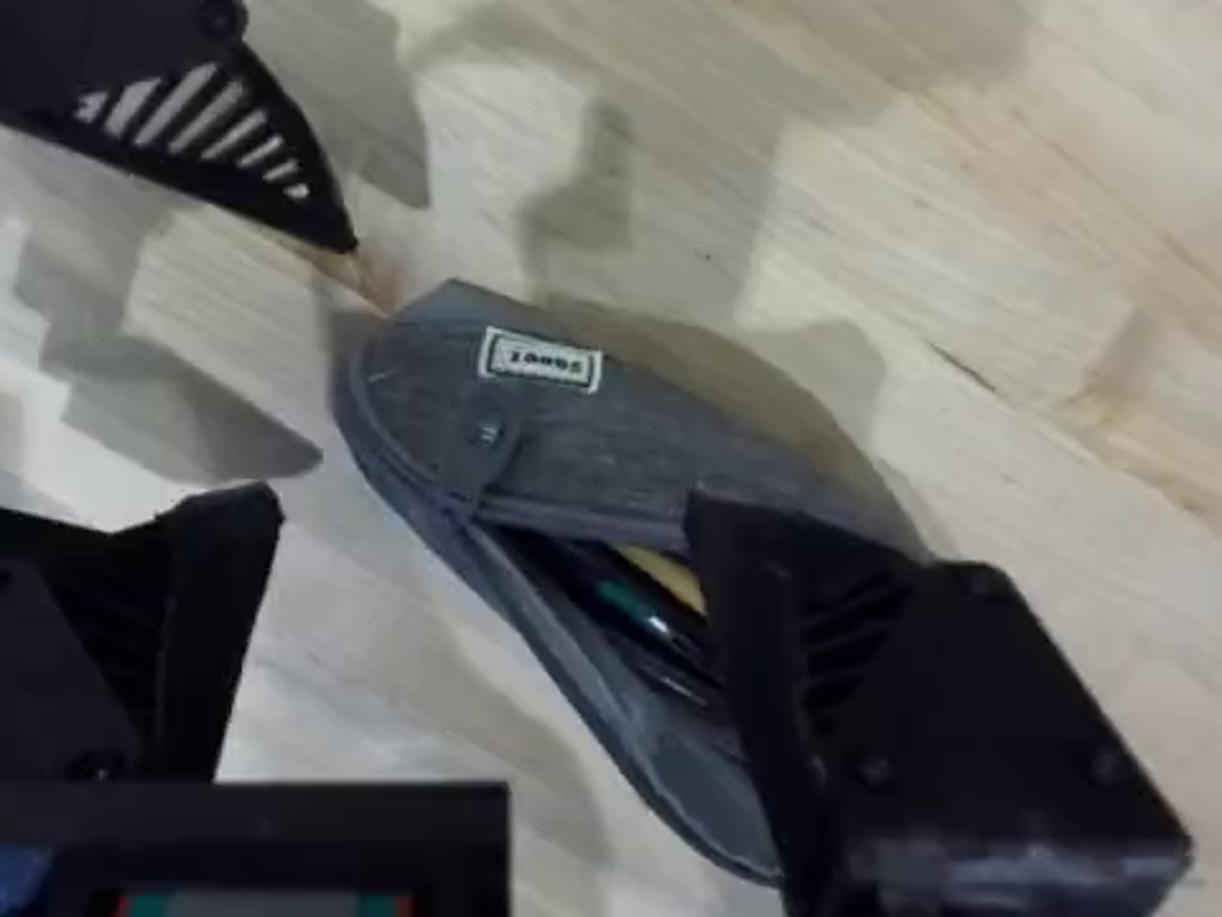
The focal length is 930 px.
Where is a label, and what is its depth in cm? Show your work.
Pixel: (525, 357)
Edge pixels: (480, 352), (600, 369)
Size in the image = sqrt((600 - 480)**2 + (369 - 352)**2) = 121 px
True size ~ 3.7 cm
Depth = focal length * true size / size in the image = 930 * 3.7 / 121 = 28.4 cm
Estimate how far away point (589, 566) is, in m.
0.308
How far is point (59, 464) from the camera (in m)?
0.363
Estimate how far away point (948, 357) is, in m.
0.311
